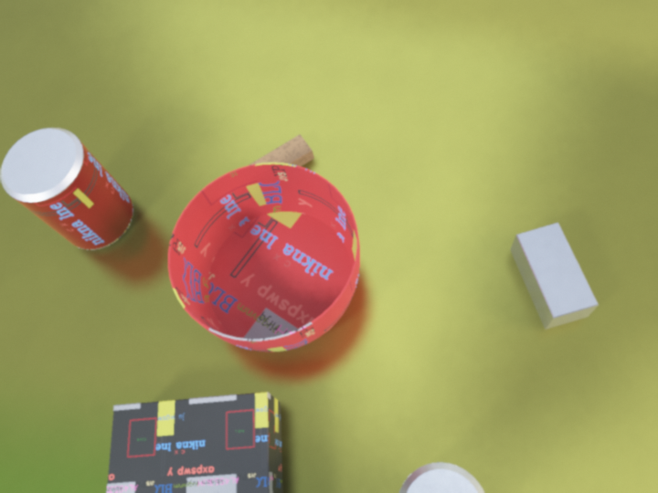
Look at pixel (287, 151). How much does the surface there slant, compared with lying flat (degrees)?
roughly 0 degrees
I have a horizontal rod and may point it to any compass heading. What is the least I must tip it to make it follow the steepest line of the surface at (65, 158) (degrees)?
roughly 0 degrees
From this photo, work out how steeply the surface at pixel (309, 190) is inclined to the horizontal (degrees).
roughly 84 degrees
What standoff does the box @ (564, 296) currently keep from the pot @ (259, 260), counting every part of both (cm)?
roughly 13.4 centimetres
